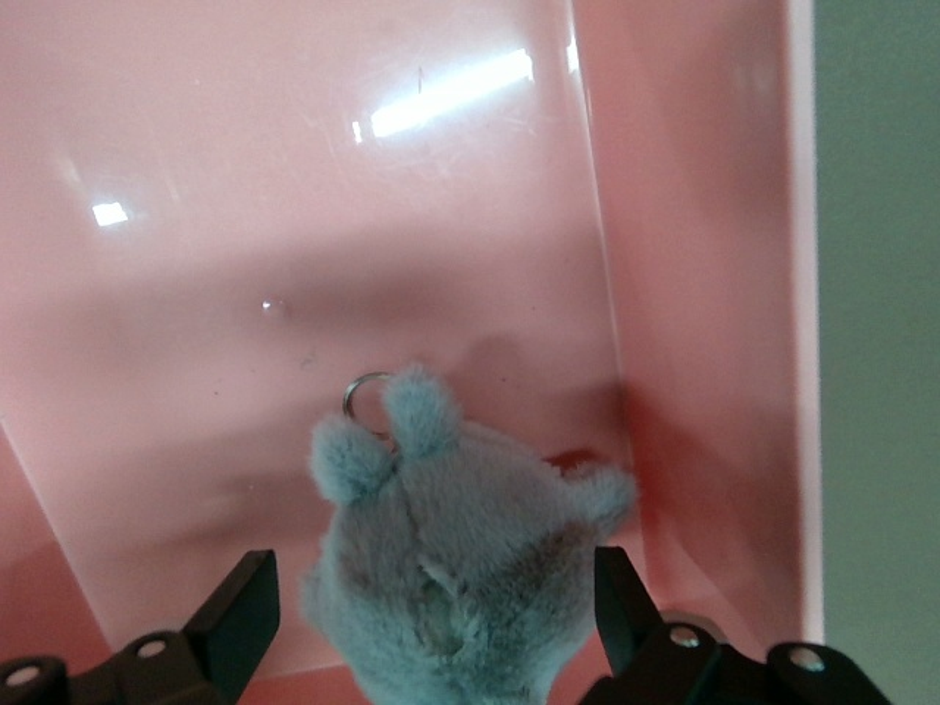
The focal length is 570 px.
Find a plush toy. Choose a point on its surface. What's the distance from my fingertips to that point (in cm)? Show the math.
Where the fingertips would meet: at (435, 561), depth ~ 16.4 cm
Plush toy: at (448, 586), depth ~ 14.4 cm
Ahead = object depth - fingertip depth = 14.4 - 16.4 = -2.0 cm
Right of the fingertips ~ 0.5 cm
Down from the fingertips ~ -0.1 cm
Straight-line distance = sqrt(ahead**2 + right**2 + down**2) = sqrt((-2.0)**2 + 0.5**2 + (-0.1)**2) = 2.1 cm
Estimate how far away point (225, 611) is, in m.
0.119
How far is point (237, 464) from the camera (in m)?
0.206
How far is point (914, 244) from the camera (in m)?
0.188
